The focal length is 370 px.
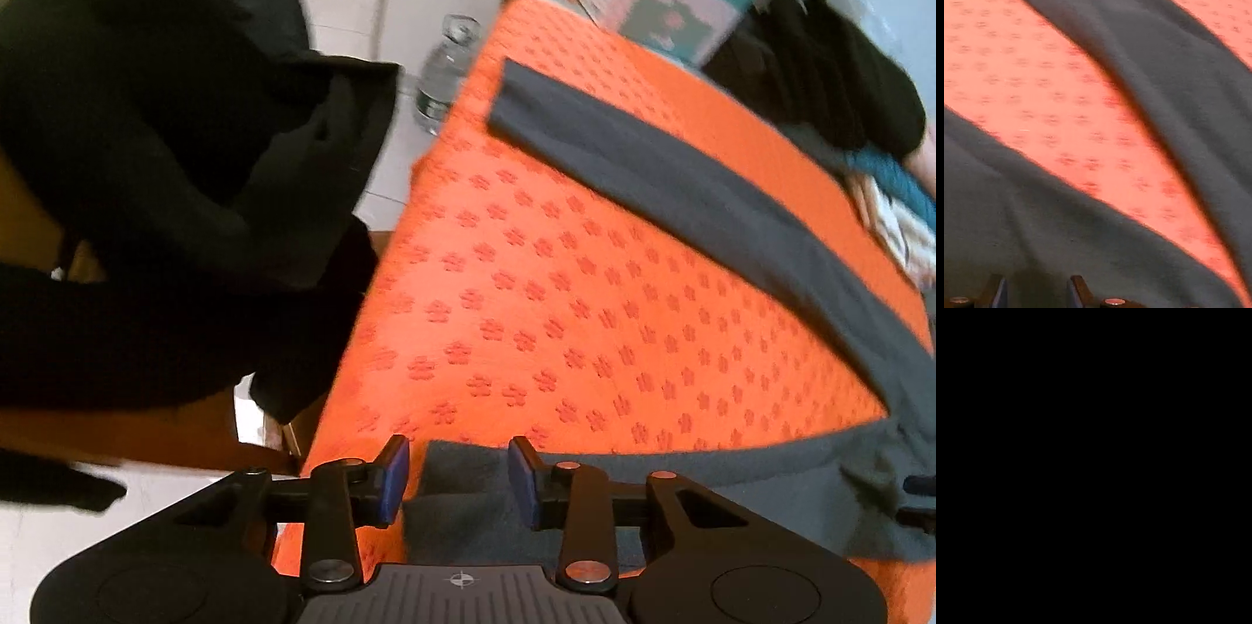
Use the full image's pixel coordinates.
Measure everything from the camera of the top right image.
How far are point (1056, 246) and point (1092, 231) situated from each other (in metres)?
0.024

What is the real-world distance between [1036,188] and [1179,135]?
0.356 feet

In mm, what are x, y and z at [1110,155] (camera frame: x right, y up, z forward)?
(9, -1, 272)

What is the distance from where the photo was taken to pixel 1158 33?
317mm

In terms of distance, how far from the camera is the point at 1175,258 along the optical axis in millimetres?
217

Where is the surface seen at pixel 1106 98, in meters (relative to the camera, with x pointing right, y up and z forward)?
(0.008, 0.044, 0.297)

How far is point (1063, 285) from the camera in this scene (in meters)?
0.209

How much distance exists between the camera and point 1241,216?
0.799ft

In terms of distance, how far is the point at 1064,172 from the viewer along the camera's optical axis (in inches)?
10.17

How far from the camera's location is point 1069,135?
0.276 metres

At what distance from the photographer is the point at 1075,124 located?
282 mm

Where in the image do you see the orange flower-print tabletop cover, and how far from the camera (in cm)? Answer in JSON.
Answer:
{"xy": [1006, 74], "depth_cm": 29.7}

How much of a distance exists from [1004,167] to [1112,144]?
8.2 cm

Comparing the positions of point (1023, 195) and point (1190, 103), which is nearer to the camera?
point (1023, 195)

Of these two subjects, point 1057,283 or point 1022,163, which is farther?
point 1022,163

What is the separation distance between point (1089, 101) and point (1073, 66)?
0.039 meters

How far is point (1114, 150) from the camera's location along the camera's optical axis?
0.900 ft

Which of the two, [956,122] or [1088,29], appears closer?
[956,122]
